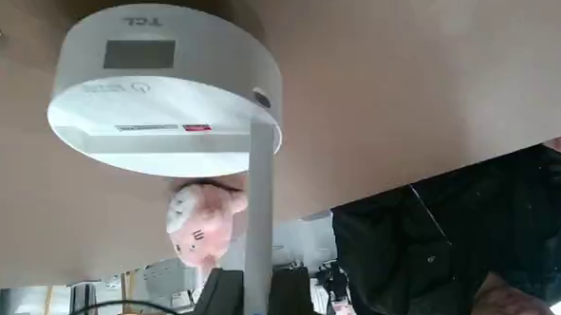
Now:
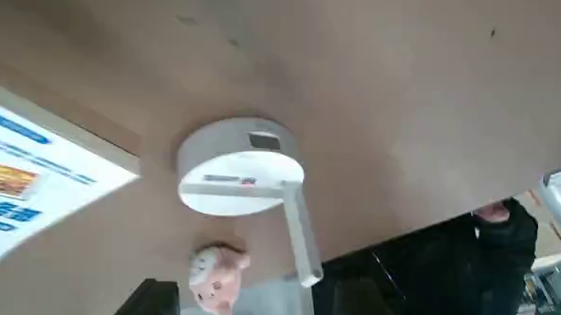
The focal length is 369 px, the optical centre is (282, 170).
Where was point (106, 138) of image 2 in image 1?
out of view
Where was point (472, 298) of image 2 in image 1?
[531, 247]
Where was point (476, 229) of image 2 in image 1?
[541, 166]
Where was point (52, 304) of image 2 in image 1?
[24, 249]
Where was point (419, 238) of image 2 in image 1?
[467, 174]
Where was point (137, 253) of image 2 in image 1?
[95, 193]
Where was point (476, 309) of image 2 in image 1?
[536, 260]
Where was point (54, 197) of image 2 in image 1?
out of view
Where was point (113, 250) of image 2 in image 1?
[59, 188]
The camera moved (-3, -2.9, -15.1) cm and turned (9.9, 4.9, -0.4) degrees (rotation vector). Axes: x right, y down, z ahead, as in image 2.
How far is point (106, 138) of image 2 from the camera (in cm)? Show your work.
Match in image 1: out of view, so can't triangulate
Depth by eye ≈ 30.3 cm
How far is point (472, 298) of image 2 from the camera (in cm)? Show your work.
Match in image 1: (531, 247)
Lens distortion: small
With the camera's turn undone = (531, 247) rotated by (-9.9, -4.9, 0.4) degrees = (498, 312)
Parallax in x = 498 − 472 = 26 px
Pixels from centre = 498 − 282 = 216 px
Depth = (focal length × move right − pixels from centre × move ahead) / parallax = (369 × (-3) − 216 × (-15.1)) / 26 = (-1107 − (-3261.6)) / 26 = 2154.6 / 26 = 82.9 cm
